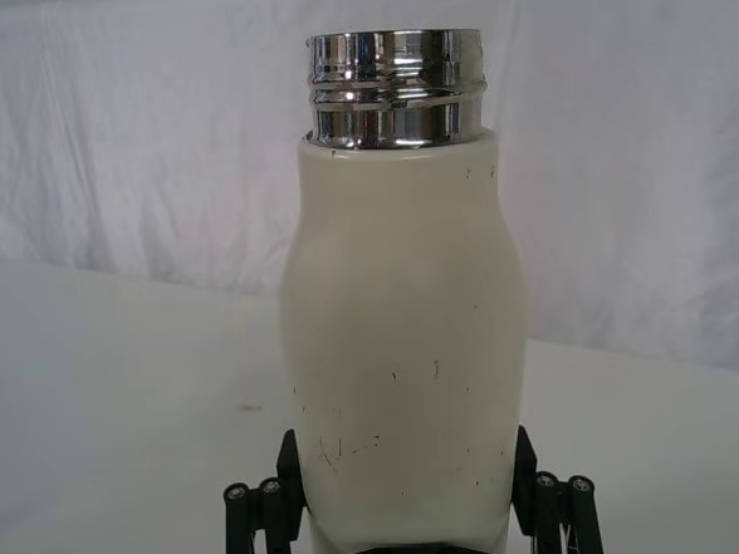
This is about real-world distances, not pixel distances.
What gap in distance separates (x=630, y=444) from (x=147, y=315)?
0.44 m

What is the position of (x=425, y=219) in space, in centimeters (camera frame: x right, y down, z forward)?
(1.2, -1.2, 10.4)

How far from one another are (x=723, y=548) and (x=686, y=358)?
0.25 m

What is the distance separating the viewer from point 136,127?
1.951ft

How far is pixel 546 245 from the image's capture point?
0.46 metres

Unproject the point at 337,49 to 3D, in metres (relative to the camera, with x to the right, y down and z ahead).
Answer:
(-0.007, -0.047, 0.103)

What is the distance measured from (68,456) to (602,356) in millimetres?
396

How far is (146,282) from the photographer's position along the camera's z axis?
22.86 inches

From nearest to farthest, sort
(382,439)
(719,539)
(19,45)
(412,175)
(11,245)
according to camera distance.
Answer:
(412,175) < (382,439) < (719,539) < (19,45) < (11,245)

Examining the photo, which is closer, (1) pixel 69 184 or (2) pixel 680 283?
(2) pixel 680 283

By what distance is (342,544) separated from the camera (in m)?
0.14

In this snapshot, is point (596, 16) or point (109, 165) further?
point (109, 165)

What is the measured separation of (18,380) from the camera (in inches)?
15.99

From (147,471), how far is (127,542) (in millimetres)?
51

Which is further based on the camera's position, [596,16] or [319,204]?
[596,16]

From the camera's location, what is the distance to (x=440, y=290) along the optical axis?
0.11 meters

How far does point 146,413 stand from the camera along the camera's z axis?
356 mm

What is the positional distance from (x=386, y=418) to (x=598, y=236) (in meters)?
0.38

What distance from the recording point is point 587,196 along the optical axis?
42.5 cm

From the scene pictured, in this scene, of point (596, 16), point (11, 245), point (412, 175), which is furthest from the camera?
point (11, 245)

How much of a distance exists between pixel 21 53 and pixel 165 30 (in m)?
0.23

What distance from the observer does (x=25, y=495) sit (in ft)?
0.95

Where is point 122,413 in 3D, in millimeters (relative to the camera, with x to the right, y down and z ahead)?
(-177, 98, 357)
